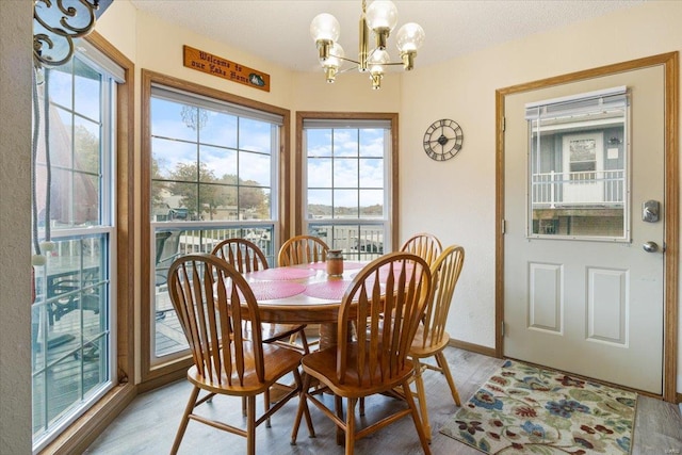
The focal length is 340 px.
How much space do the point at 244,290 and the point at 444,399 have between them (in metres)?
1.50

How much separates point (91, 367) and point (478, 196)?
9.28 feet

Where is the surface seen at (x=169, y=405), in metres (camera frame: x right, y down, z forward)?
(-1.02, 1.06, 2.03)

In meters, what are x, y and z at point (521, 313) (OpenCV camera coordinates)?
(1.36, 0.65, 2.55)

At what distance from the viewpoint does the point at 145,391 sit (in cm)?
216

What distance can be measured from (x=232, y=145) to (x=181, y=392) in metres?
1.83

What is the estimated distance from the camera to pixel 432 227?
117 inches

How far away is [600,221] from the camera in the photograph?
7.37 ft

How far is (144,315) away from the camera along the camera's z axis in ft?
7.13

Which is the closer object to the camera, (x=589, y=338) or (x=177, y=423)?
(x=177, y=423)

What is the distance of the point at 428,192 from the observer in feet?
9.79

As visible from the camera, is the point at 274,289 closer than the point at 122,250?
Yes

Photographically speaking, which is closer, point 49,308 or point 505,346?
point 49,308

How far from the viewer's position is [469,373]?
238 centimetres

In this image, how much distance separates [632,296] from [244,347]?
7.77 ft

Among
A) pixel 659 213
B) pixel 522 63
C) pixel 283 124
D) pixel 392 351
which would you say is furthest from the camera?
pixel 283 124

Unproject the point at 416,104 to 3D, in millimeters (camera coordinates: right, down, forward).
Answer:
(672, -1097, 3033)

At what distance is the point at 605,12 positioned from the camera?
2166 mm

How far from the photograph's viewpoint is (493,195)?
2.65 metres

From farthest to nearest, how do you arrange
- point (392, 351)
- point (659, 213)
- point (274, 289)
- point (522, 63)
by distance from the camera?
point (522, 63)
point (659, 213)
point (274, 289)
point (392, 351)

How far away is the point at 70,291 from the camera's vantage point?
66.6 inches

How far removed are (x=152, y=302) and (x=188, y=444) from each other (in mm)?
977

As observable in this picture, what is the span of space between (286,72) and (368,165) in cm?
110
